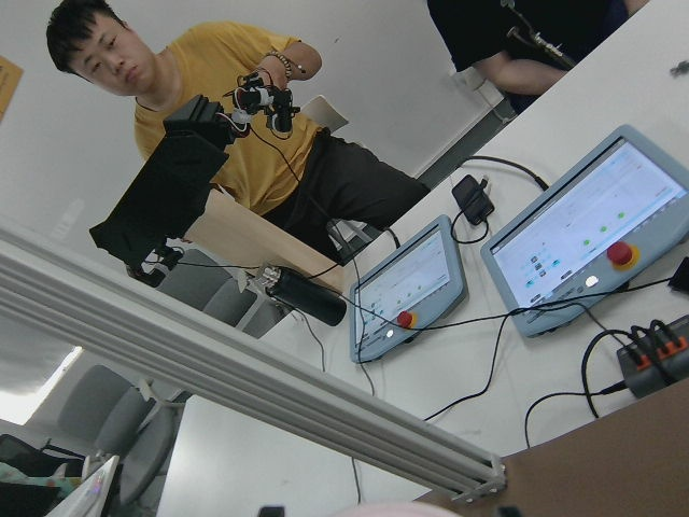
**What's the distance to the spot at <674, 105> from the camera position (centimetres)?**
73.5 cm

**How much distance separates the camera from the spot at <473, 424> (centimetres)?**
74.6 cm

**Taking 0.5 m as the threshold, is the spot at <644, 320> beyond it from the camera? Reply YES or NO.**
YES

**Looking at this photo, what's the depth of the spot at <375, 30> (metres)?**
2.102 m

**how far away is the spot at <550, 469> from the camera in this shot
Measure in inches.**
20.1 in

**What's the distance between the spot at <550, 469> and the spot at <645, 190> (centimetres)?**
39.8 cm

